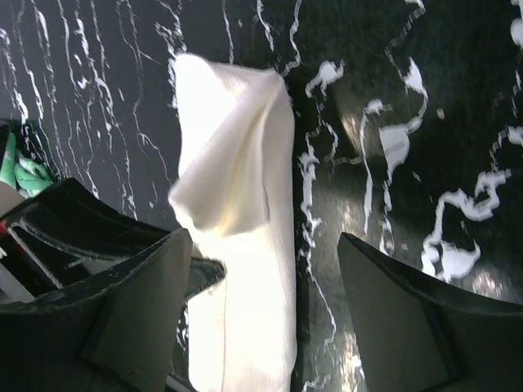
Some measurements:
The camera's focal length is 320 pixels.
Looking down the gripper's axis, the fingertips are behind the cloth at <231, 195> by 2.4 centimetres.
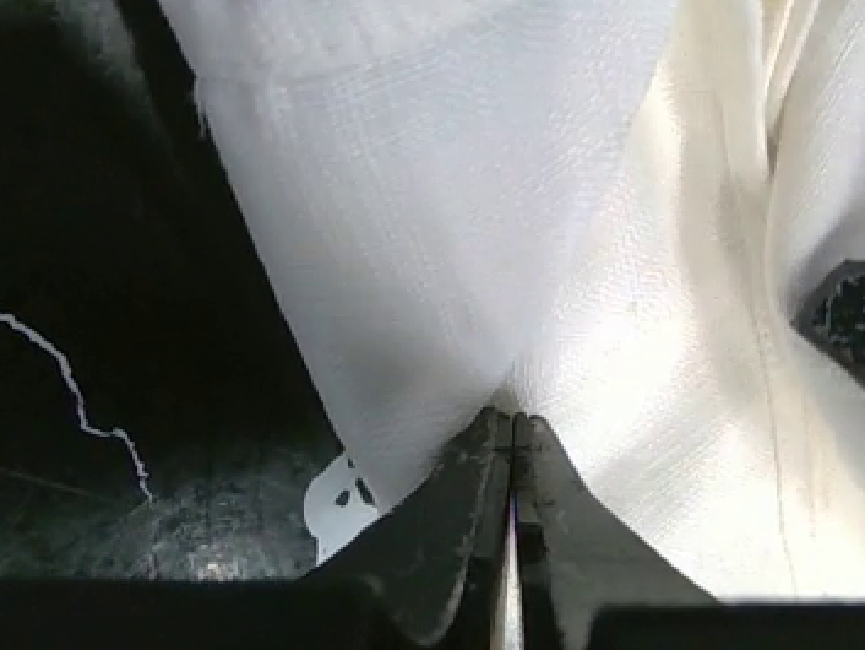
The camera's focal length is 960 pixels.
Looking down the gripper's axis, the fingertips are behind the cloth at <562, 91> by 1.5 centimetres.
